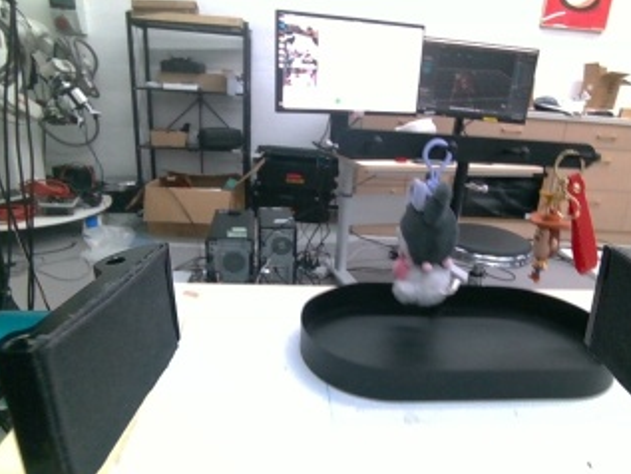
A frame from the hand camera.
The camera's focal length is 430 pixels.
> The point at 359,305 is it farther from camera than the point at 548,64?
No
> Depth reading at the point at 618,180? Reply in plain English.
About 269.3 centimetres from the camera.
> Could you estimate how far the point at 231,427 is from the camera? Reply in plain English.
It's 30.0 centimetres away.
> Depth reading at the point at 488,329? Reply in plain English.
44.3 centimetres from the camera.
